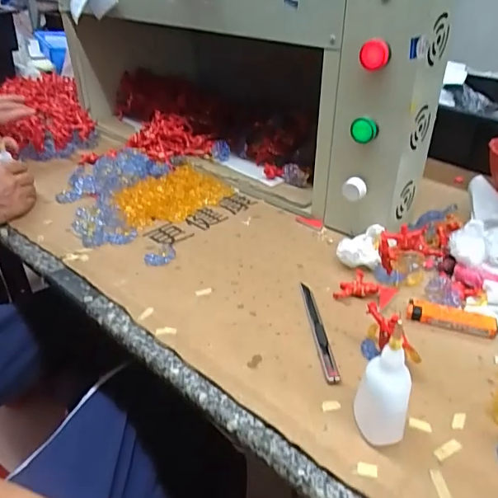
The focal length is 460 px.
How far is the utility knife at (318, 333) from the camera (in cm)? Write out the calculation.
Opposite edges: (302, 282), (334, 384)
True size across the view ≈ 10.1 cm
Size in pixels = √((334 − 302)² + (384 − 282)²) = 107 px
Depth = focal length × true size / size in pixels = 460 × 10.1 / 107 = 43.4 cm
